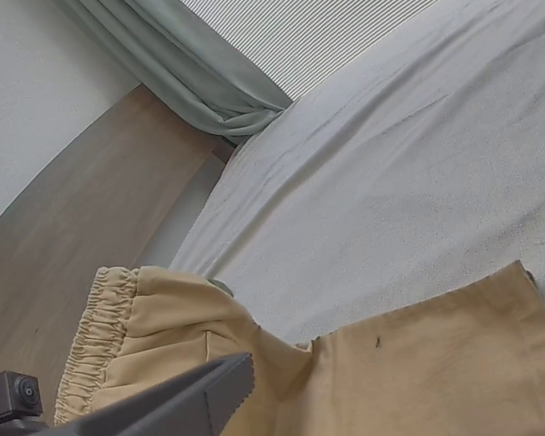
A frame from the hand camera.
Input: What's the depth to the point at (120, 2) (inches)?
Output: Somewhere near 46.7 in.
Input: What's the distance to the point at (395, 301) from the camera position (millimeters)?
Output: Estimated at 285 mm.
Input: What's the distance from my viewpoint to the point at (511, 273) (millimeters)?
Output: I'd say 175 mm.
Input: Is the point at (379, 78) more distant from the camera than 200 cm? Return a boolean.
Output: false
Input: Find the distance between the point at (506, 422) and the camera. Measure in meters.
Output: 0.152 m, roughly.
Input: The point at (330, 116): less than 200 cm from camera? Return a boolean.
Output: true
